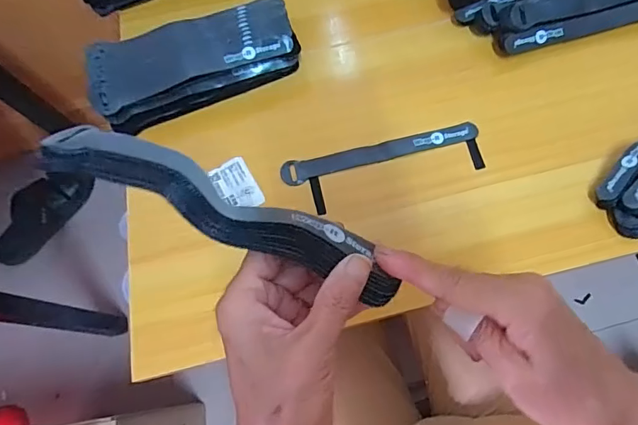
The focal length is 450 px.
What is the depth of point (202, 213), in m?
0.224
